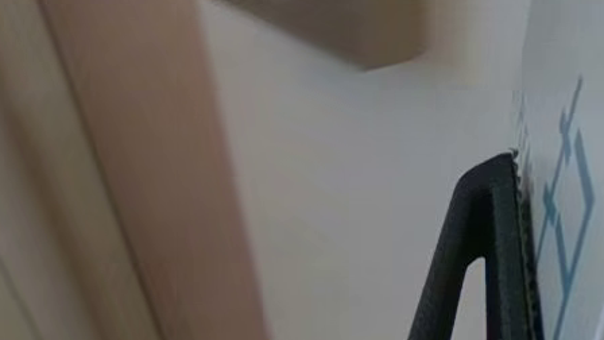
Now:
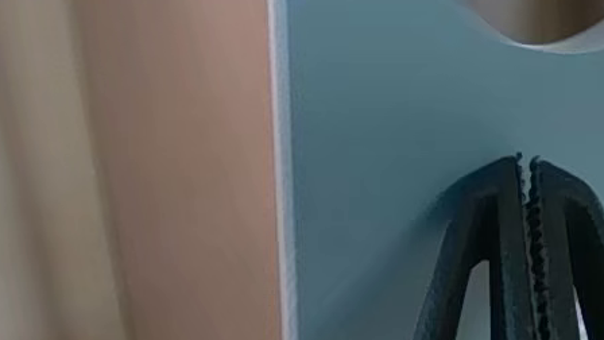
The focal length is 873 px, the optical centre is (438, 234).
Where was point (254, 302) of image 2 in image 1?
out of view
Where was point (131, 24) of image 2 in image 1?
out of view
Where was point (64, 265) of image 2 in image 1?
out of view
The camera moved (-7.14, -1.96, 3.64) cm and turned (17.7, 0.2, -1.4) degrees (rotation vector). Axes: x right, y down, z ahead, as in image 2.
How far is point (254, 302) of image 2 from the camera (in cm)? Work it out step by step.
In image 1: out of view, so can't triangulate
Estimated depth ≈ 49.1 cm
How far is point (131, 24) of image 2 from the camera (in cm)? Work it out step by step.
In image 1: out of view, so can't triangulate
Estimated depth ≈ 47.7 cm
